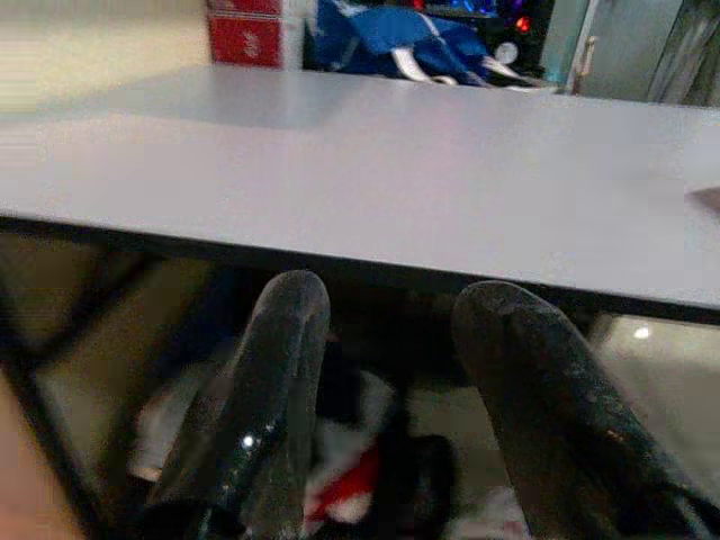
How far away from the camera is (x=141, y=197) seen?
32.7 cm

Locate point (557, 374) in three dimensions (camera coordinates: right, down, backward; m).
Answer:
(0.028, 0.016, -0.065)

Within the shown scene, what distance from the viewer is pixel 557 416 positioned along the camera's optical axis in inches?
2.48

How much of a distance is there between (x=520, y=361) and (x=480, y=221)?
26.8 cm

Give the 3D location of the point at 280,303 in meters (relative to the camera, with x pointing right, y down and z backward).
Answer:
(-0.014, 0.007, -0.079)

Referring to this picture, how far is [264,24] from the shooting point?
83.1cm

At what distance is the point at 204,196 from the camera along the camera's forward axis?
33.6cm

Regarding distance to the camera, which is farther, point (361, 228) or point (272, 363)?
point (361, 228)

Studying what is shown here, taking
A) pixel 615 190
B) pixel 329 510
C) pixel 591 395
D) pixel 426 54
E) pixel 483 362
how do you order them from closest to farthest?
1. pixel 591 395
2. pixel 483 362
3. pixel 615 190
4. pixel 329 510
5. pixel 426 54

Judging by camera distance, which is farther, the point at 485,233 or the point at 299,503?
the point at 485,233

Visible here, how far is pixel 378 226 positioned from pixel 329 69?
64.6 centimetres

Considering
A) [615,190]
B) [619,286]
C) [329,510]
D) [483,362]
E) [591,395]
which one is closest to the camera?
[591,395]

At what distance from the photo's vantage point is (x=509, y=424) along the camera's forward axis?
78 millimetres

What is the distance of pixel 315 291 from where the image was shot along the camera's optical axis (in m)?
0.09

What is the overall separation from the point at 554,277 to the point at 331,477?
0.45 meters

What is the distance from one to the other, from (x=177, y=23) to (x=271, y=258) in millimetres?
732

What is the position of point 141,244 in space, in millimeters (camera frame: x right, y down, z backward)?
(-140, -13, -290)

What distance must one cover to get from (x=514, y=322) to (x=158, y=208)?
294 millimetres

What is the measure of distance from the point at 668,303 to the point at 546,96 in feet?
2.20

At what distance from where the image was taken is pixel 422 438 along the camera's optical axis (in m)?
0.76

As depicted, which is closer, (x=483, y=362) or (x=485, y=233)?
(x=483, y=362)

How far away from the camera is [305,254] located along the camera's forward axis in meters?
0.28

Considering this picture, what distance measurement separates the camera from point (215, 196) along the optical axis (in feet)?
1.10
